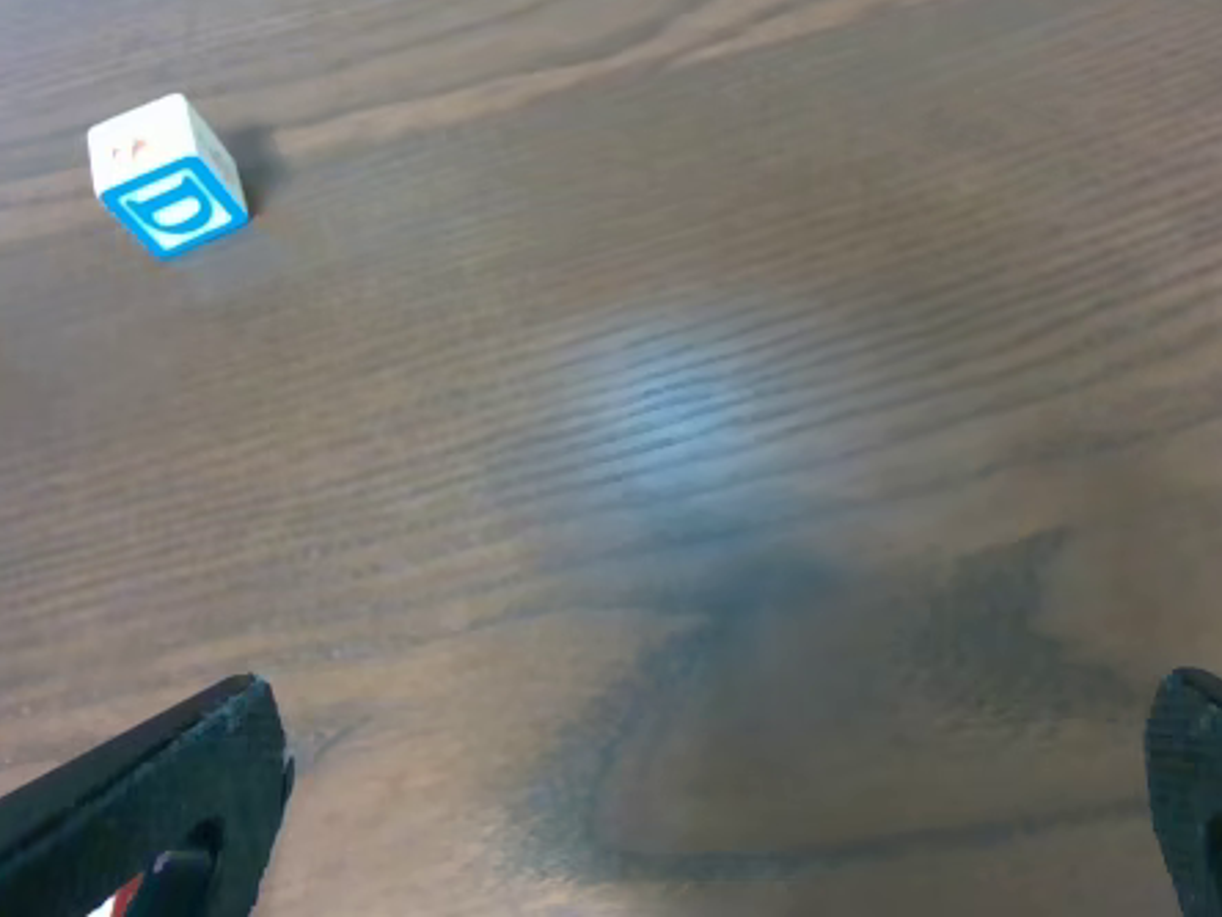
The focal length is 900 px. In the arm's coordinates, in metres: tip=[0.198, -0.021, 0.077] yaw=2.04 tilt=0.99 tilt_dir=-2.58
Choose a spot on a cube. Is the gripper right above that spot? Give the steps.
Cube: at (169, 188)
Spot straight below the gripper: (767, 844)
Gap right in the picture ≈ -0.163 m
Gap up in the picture ≈ 0.169 m
Picture right, in the arm's axes = (cos(yaw), sin(yaw)) = (cos(2.04), sin(2.04)) = (-0.452, 0.892)
Picture up, in the arm's axes = (-sin(yaw), cos(yaw)) = (-0.892, -0.452)
Move = gap right × picture right + gap up × picture up = -0.163 × (-0.452, 0.892) + 0.169 × (-0.892, -0.452) = (-0.077, -0.222) m
Target = tip + move = (0.198, -0.021) + (-0.077, -0.222) = (0.121, -0.243) m
Length of the move = √((-0.077)² + (-0.222)²) = 0.235 m
Lined up (within 0.02 m)? 0.235 ≥ 0.02, so no
